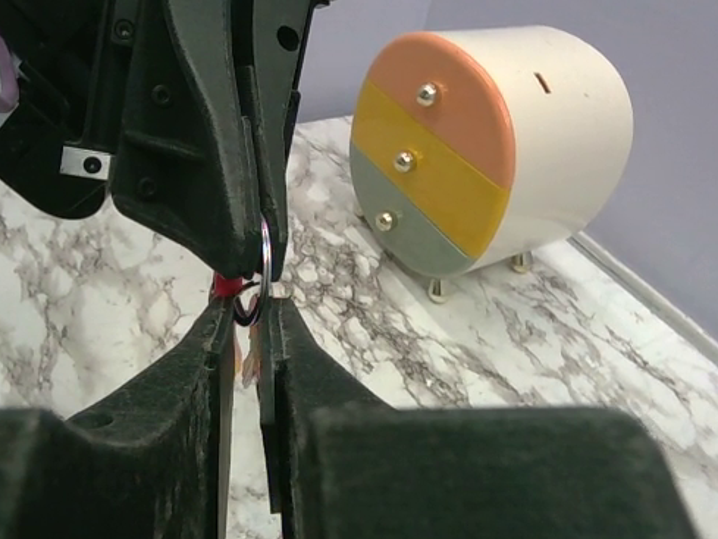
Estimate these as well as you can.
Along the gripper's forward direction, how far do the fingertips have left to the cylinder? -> 288mm
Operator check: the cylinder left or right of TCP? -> right
